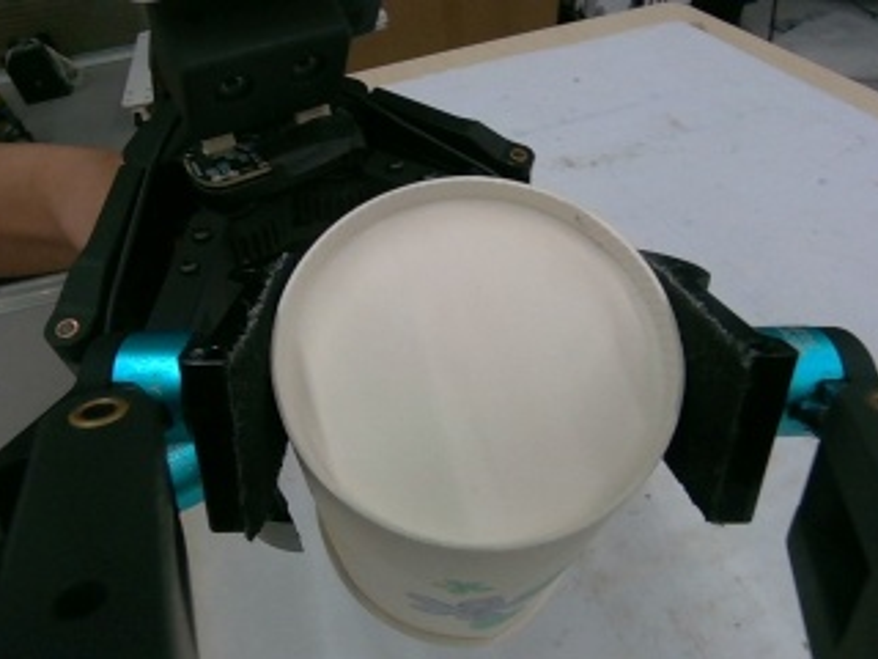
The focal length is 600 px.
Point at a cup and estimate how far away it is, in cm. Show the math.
Pixel: (481, 363)
Endpoints: (301, 264), (607, 514)
Size in pixels = sqrt((607 - 301)^2 + (514 - 264)^2) = 395 px
True size: about 5.3 cm
Distance = focal length * true size / size in pixels = 600 * 5.3 / 395 = 8.1 cm
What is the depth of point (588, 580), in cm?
22.1
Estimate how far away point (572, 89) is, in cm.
49.6
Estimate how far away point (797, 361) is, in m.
0.069
